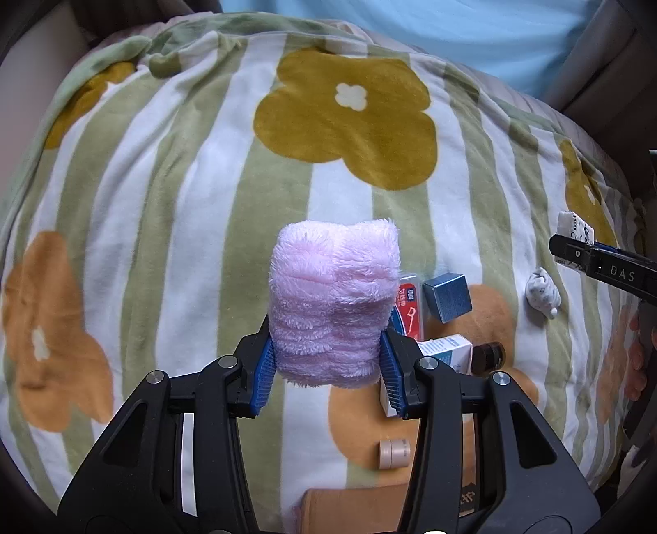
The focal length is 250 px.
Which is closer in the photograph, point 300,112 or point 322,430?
point 322,430

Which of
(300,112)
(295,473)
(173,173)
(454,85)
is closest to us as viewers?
(295,473)

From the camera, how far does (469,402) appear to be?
0.207 feet

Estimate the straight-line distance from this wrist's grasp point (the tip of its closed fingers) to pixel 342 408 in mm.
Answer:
155

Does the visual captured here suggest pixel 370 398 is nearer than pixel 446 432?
No

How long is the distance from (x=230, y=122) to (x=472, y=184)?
336 mm

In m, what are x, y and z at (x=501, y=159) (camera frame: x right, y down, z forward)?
(0.285, -0.154, 0.327)

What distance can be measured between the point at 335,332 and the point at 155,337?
23.4 cm

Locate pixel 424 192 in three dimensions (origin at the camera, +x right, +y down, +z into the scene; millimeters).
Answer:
(119, -75, 291)

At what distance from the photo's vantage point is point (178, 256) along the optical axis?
23.9 centimetres

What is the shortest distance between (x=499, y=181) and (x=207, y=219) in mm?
401

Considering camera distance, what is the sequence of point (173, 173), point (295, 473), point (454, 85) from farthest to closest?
point (454, 85)
point (173, 173)
point (295, 473)

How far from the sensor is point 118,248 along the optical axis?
22.2cm

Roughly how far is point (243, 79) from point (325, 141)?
0.18m

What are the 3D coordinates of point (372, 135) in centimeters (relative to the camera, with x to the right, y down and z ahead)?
(5.8, -15.5, 30.6)

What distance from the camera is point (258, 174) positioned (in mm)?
270

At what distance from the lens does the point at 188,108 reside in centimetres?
28.9

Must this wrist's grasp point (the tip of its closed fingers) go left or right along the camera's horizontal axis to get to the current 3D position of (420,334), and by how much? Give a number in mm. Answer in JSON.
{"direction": "right", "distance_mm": 93}

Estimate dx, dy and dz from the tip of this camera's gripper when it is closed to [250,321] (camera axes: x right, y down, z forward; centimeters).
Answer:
(-7.7, 3.2, 11.0)

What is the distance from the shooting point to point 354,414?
22.4 cm

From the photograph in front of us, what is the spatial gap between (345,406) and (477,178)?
0.34 m

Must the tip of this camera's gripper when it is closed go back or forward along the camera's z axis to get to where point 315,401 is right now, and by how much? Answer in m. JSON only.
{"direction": "forward", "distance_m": 0.096}

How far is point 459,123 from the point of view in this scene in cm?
33.1

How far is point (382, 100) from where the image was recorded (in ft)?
1.05

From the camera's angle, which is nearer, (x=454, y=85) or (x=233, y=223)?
(x=233, y=223)

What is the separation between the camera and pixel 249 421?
21.4cm

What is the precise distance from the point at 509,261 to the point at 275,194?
30.7cm
